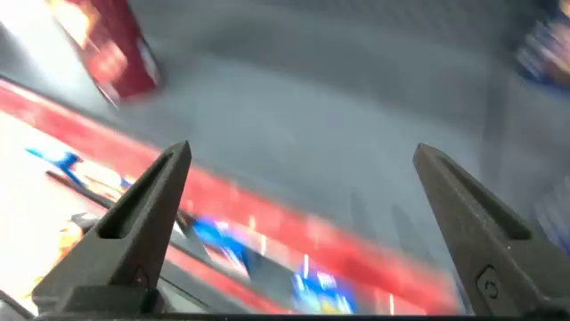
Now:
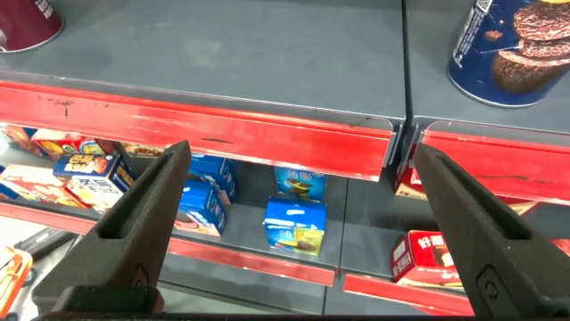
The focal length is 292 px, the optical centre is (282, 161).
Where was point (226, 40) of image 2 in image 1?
[302, 138]
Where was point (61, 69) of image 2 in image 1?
[155, 134]
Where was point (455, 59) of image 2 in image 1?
hidden
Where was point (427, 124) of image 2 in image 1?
hidden
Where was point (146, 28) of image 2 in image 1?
[233, 106]
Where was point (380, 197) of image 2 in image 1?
hidden
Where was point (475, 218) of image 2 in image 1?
on the gripper
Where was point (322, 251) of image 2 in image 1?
out of view
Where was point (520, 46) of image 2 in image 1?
out of view
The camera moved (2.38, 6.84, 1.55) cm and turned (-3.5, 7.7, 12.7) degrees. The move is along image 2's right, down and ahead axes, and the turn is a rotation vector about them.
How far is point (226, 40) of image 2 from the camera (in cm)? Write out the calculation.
Match in image 1: (302, 138)
Lens distortion: small
Corrected for the turn = (302, 138) rotated by (3.5, -7.7, -12.7) degrees = (255, 121)
Shift in y = 121 - 40 = 81 px
Pixels from centre = 121 - 161 = -40 px
Depth = (focal length * move down - pixels from centre * move ahead) / shift = (292 * 6.84 - (-40) * 1.55) / 81 = (1997.28 - (-62)) / 81 = 2059.28 / 81 = 25.4 cm
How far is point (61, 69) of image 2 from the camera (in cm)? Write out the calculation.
Match in image 1: (155, 134)
Lens distortion: small
Corrected for the turn = (155, 134) rotated by (3.5, -7.7, -12.7) degrees = (99, 149)
Shift in y = 149 - 69 = 80 px
Pixels from centre = 149 - 161 = -12 px
Depth = (focal length * move down - pixels from centre * move ahead) / shift = (292 * 6.84 - (-12) * 1.55) / 80 = (1997.28 - (-18.6)) / 80 = 2015.88 / 80 = 25.2 cm
